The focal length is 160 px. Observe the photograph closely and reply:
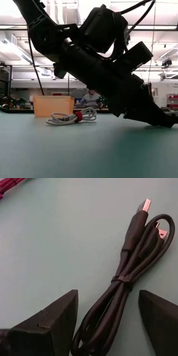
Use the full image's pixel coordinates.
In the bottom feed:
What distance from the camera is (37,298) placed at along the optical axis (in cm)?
12.4

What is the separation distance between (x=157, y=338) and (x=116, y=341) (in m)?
0.028

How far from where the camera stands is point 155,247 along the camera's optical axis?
11.9 centimetres

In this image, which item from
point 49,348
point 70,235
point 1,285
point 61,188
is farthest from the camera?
point 61,188

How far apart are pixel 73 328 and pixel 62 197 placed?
16.3 cm

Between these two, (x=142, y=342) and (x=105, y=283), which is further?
(x=105, y=283)

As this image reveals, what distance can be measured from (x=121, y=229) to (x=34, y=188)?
0.145 m

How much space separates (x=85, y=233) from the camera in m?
0.157

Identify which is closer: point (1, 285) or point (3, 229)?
point (1, 285)

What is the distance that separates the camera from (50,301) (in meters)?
0.121

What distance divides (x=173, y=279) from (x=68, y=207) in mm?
134

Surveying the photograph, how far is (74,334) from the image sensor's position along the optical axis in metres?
0.098

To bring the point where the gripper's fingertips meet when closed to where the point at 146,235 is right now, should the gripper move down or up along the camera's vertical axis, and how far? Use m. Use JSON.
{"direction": "up", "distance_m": 0.044}

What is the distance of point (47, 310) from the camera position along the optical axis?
0.243ft

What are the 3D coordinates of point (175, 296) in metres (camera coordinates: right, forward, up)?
(0.060, 0.109, -0.021)

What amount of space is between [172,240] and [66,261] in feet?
0.310

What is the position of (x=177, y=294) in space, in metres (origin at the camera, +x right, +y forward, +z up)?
(0.062, 0.109, -0.019)

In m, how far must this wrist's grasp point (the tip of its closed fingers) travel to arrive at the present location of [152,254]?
0.044

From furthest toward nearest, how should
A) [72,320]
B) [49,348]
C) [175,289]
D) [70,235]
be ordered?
[70,235]
[175,289]
[72,320]
[49,348]

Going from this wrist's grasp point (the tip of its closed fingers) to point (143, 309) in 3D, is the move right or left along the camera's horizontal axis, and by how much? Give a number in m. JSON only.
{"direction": "right", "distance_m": 0.019}

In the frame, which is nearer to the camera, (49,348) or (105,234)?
(49,348)

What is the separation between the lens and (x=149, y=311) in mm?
89

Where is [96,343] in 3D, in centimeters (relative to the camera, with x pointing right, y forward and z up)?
(0.4, 8.8, -4.2)

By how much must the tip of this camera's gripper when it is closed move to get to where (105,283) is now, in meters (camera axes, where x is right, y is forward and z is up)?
(-0.001, 0.014, 0.007)

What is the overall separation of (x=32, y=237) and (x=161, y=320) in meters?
0.140

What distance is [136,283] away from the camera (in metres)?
0.119

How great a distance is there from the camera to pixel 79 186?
20.8cm
